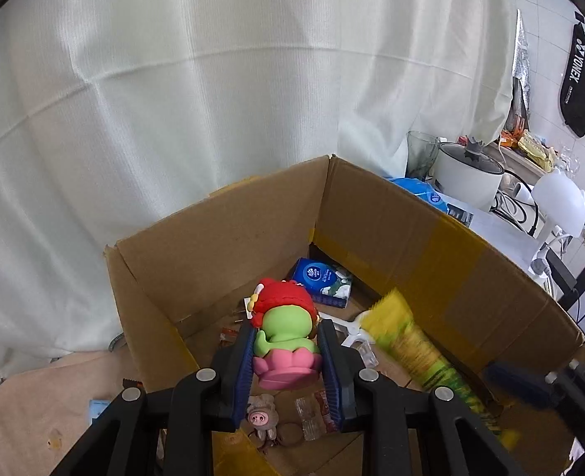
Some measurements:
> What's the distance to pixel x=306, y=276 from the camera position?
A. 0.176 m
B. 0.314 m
B
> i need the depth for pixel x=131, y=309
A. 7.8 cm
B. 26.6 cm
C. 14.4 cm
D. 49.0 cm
C
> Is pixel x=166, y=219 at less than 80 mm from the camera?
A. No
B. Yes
A
